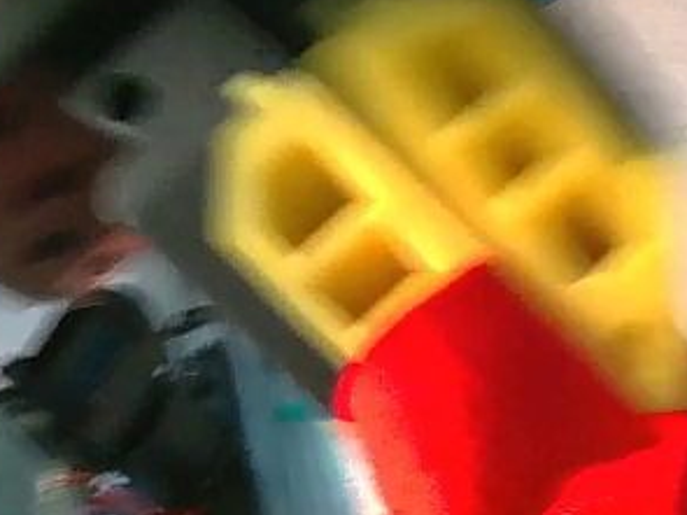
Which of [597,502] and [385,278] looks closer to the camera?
[597,502]

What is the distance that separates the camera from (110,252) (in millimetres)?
144

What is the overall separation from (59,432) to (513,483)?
0.411 m

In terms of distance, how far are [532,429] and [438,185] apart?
0.030m

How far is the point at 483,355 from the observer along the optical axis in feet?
0.314

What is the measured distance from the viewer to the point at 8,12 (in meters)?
0.113

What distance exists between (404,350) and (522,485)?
19 mm

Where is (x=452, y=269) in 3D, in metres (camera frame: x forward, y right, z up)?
(0.101, 0.012, -0.001)

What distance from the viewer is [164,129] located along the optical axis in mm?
108

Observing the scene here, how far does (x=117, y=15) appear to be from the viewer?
113 mm

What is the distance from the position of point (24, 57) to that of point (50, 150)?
0.53 inches

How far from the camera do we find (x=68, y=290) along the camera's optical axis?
14.4 cm

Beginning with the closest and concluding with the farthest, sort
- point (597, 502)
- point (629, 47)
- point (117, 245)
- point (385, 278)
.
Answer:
point (597, 502)
point (385, 278)
point (117, 245)
point (629, 47)

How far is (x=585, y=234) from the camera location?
0.358 feet

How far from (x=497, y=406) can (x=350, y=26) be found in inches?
1.78

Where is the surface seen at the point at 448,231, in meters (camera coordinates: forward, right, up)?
(0.102, 0.012, 0.003)

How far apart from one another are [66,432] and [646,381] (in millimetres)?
408

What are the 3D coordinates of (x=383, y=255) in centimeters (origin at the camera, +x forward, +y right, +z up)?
(10.5, 0.5, 0.0)

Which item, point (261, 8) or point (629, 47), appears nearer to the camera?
point (261, 8)

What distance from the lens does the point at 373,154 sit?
0.103m

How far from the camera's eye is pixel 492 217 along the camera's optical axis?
0.338 ft

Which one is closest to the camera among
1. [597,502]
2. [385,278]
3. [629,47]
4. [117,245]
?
[597,502]
